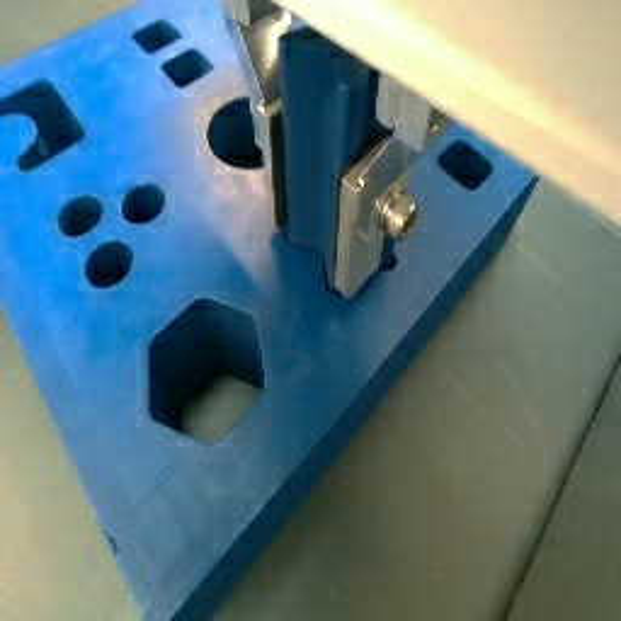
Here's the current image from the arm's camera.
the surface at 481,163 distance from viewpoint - 18.6 centimetres.
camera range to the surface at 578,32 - 5.7 centimetres.
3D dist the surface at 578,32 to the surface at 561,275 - 19.0 centimetres.
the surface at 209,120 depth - 18.8 centimetres.
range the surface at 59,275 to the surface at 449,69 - 14.7 centimetres.
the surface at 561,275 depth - 21.4 centimetres.
